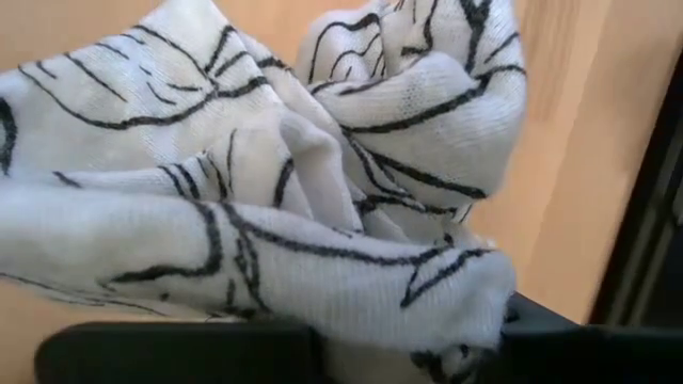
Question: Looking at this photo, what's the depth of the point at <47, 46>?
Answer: ~8.7in

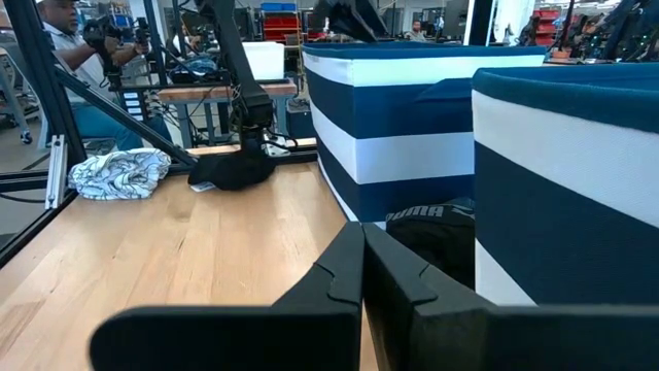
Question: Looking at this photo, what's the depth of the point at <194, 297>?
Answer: ~15.3in

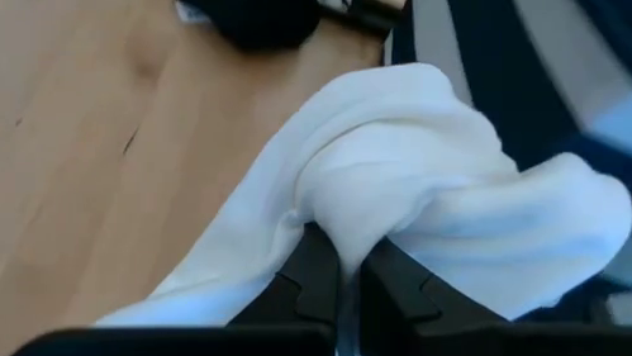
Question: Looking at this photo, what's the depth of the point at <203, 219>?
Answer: ~13.6in

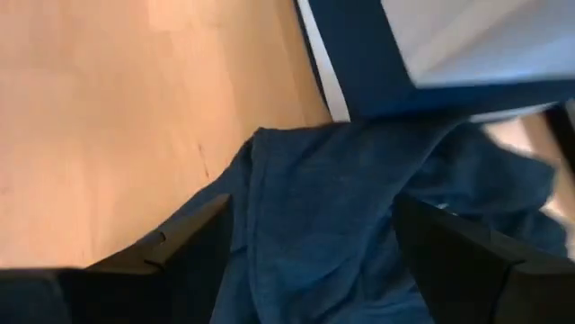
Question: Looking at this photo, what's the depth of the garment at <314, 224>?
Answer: ~5.8in

